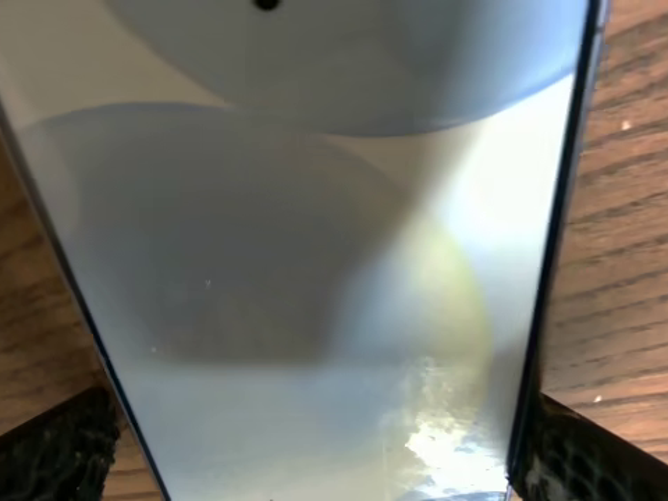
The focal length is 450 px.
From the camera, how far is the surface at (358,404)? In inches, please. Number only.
3.6

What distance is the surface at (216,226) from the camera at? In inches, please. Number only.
2.9

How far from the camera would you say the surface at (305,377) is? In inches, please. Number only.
3.5

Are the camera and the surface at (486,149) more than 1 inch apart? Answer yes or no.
Yes

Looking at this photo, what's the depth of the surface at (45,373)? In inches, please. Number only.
3.5

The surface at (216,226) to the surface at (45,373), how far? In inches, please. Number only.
2.1

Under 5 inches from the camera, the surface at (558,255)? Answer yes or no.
Yes

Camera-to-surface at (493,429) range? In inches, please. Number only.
3.7

